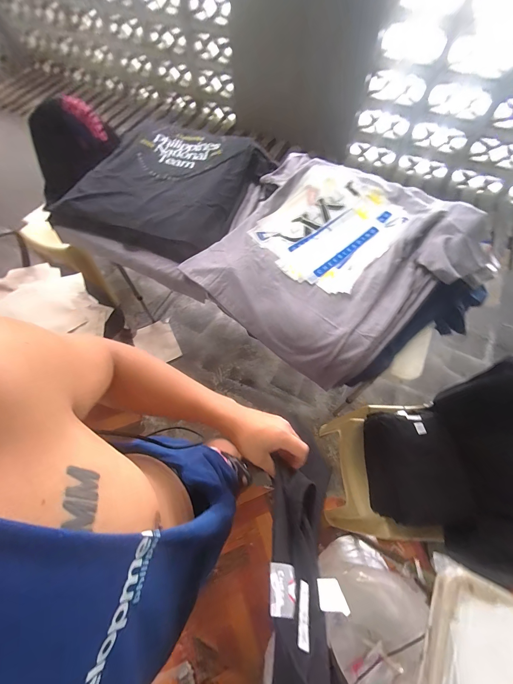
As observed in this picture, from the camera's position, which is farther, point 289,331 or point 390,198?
point 390,198

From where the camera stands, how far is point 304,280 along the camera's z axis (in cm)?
78.5

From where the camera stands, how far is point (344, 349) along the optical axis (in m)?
0.694

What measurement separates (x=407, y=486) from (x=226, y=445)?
57.3 cm

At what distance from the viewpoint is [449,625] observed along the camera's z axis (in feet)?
1.625

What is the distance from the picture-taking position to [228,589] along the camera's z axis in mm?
1120

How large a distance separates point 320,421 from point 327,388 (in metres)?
0.786

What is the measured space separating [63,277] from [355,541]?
1.640m

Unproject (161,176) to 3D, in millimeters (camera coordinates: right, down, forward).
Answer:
(-354, -619, 1045)

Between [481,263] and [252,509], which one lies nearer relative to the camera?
[481,263]

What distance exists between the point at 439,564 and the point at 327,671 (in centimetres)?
46.4

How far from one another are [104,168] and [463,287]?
1.273 metres

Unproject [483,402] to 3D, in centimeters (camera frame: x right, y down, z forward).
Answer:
(66.3, 17.7, 81.5)

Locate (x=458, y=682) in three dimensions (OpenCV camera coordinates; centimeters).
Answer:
(33.1, 55.6, 45.6)

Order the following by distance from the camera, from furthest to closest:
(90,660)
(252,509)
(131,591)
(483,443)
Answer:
(252,509)
(483,443)
(131,591)
(90,660)

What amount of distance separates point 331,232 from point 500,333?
5.300 feet

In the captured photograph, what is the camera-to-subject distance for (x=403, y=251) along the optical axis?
2.613 feet

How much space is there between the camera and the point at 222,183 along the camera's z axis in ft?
3.285

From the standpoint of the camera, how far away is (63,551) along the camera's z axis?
0.508 ft

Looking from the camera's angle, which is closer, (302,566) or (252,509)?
(302,566)

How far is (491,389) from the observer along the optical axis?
80.8cm

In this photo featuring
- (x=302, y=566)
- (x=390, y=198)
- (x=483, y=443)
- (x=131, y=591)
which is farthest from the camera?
(x=390, y=198)

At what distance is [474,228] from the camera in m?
0.742
